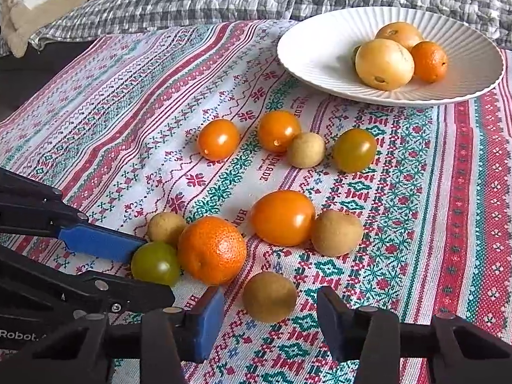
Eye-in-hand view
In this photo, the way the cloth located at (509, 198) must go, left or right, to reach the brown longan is left.
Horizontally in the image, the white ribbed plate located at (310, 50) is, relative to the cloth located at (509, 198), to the left.
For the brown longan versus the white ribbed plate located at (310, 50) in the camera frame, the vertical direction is down.
